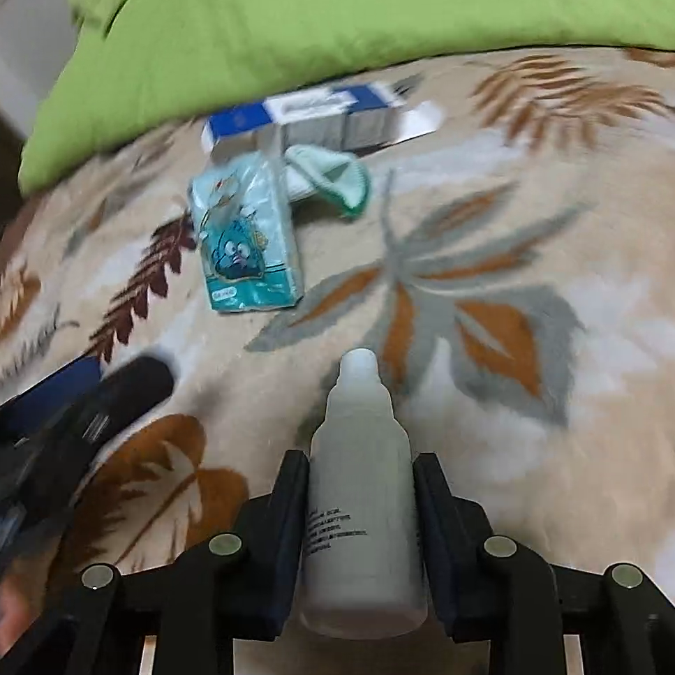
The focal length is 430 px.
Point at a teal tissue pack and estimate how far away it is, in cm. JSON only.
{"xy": [246, 241], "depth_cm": 19.8}
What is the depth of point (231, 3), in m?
0.327
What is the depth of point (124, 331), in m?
0.255
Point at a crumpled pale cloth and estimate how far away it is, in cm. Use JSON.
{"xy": [334, 178], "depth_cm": 20.8}
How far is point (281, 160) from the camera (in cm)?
20.1
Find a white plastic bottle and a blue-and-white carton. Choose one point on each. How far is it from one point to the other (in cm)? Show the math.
White plastic bottle: pixel (358, 422), depth ≈ 11.5 cm
Blue-and-white carton: pixel (309, 115), depth ≈ 20.6 cm
Offset across the image ≈ 15.0 cm
Depth offset = 20.6 - 11.5 = 9.1 cm
Total distance = sqrt(offset across the image^2 + depth offset^2) = sqrt(15.0^2 + 9.1^2) = 17.5 cm
